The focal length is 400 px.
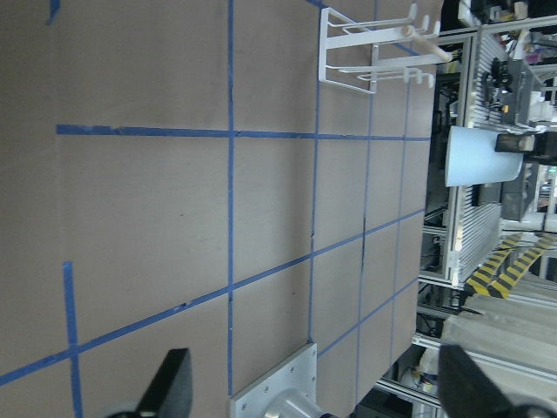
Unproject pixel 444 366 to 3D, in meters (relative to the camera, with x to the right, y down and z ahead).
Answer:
(0.056, 0.055, 0.140)

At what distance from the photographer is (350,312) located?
103.2cm

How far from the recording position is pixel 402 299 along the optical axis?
1.350 metres

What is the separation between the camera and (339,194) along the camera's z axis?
915 mm

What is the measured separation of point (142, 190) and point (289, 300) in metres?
0.403

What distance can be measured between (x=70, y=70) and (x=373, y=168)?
2.583ft

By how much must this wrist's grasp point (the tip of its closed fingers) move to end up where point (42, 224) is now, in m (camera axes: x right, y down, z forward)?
(-0.253, -0.042, 0.242)

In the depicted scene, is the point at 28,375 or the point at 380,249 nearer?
the point at 28,375

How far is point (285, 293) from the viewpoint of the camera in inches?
30.53

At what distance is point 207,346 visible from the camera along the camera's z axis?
24.32 inches

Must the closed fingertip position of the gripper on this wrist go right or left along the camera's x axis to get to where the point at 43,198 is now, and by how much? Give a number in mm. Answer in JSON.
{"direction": "left", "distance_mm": 251}

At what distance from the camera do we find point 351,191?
0.964 metres

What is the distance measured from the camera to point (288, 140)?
73.3 cm

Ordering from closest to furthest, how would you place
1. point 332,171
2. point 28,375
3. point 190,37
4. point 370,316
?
point 28,375 < point 190,37 < point 332,171 < point 370,316

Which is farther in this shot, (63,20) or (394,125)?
(394,125)

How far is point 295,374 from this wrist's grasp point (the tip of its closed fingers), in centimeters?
71.0

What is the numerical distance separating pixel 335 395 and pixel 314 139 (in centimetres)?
64.1

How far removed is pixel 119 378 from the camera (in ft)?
1.623

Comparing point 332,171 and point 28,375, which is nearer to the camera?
point 28,375

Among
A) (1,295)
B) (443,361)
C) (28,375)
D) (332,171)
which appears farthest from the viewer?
(332,171)

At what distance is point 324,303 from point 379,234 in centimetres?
32.0

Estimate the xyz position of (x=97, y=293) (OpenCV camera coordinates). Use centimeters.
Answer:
(-21.2, 9.7, 45.9)

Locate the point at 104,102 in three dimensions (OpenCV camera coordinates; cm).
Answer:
(-19.6, -11.7, 44.3)

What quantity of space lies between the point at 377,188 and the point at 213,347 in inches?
25.21

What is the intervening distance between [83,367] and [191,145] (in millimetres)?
299

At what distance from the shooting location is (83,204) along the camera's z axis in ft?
1.430

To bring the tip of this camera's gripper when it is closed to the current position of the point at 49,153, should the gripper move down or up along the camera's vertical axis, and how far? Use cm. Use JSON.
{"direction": "up", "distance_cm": 11.3}
